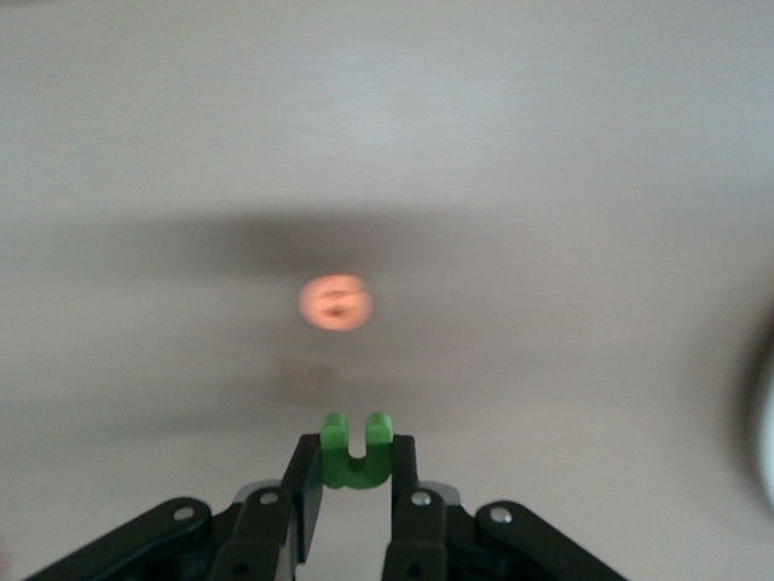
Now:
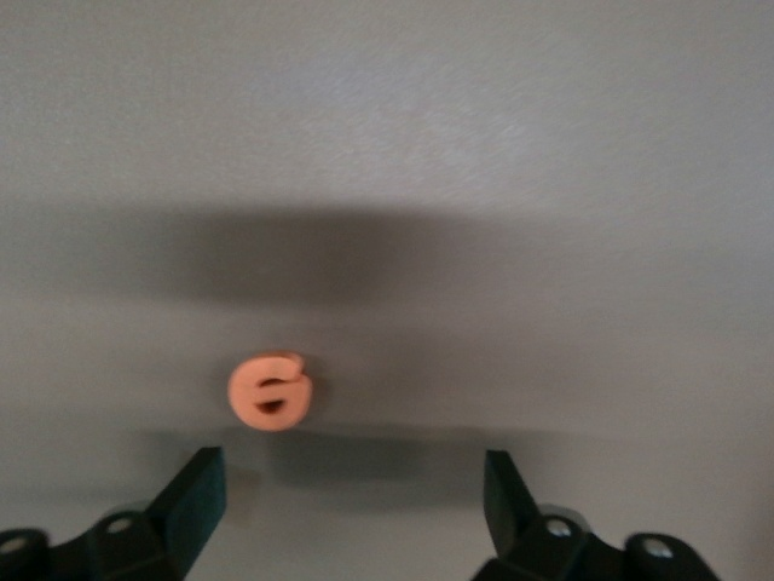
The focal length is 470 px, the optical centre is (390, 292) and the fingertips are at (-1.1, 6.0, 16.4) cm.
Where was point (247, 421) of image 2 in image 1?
[317, 325]
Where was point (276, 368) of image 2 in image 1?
[336, 283]
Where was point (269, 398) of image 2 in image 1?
[333, 306]
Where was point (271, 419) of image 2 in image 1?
[336, 321]
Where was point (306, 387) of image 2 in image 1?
[365, 297]
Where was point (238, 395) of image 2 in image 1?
[307, 307]
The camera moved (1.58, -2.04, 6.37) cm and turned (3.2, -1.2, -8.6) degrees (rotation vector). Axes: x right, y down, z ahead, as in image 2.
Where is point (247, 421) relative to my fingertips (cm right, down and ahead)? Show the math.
Match in image 1: (317, 325)
Lens distortion: small
Without the rotation = (317, 325) rotated by (-3.2, 1.2, 8.6) degrees = (321, 341)
Shift in y = 341 - 421 = -80 px
Pixels from centre = 341 - 292 = 49 px
Depth = (focal length * move down - pixels from centre * move ahead) / shift = (470 * (-2.04) - 49 * 6.37) / (-80) = (-958.8 - 312.13) / (-80) = -1270.93 / (-80) = 15.9 cm
Right of the camera = (x - centre x) * depth / focal length = (247 - 390) * 15.9 / 470 = -4.8 cm
Down from the camera = (y - centre y) * depth / focal length = (421 - 292) * 15.9 / 470 = 4.4 cm
Offset = (right, down, depth) - fingertips = (-4.8, 4.4, 15.9) - (-1.1, 6.0, 16.4) = (-3.7, -1.6, -0.5) cm
Would the fingertips close on that exact spot? maybe
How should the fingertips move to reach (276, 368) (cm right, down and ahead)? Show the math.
Match in image 1: (336, 283)
Lens distortion: small
Without the rotation = (336, 283) rotated by (-3.2, 1.2, 8.6) degrees = (346, 302)
Shift in x = 346 - 276 = 70 px
Pixels from centre = 346 - 390 = -44 px
Depth = (focal length * move right - pixels from centre * move ahead) / shift = (470 * 1.58 - (-44) * 6.37) / 70 = (742.6 - (-280.28)) / 70 = 1022.88 / 70 = 14.6 cm
Right of the camera = (x - centre x) * depth / focal length = (276 - 390) * 14.6 / 470 = -3.5 cm
Down from the camera = (y - centre y) * depth / focal length = (368 - 292) * 14.6 / 470 = 2.4 cm
Offset = (right, down, depth) - fingertips = (-3.5, 2.4, 14.6) - (-1.1, 6.0, 16.4) = (-2.4, -3.6, -1.8) cm
Would the fingertips close on that exact spot? no
